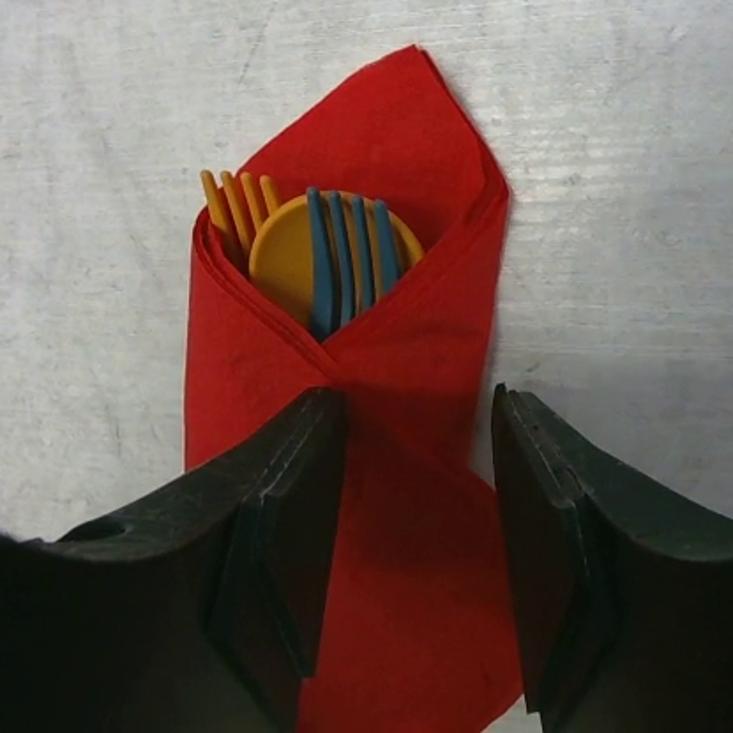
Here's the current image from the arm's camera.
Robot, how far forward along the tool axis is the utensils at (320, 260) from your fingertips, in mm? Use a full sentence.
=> The along-axis distance from the fingertips to the utensils at (320, 260) works out to 21 millimetres.
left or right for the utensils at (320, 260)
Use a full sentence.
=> Relative to the gripper, the utensils at (320, 260) are on the left.
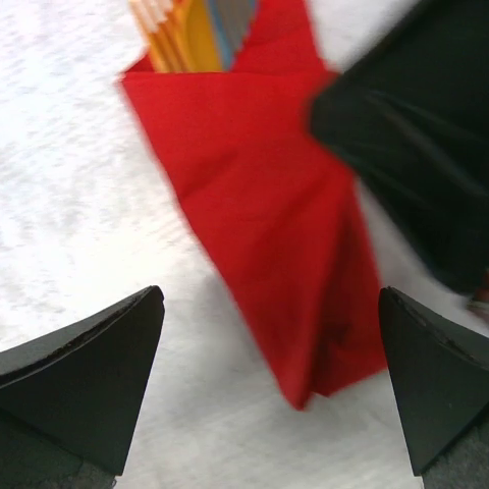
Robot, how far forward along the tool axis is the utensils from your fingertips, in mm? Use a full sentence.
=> The along-axis distance from the fingertips to the utensils works out to 91 millimetres.
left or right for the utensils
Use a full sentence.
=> Relative to the gripper, the utensils are on the left.
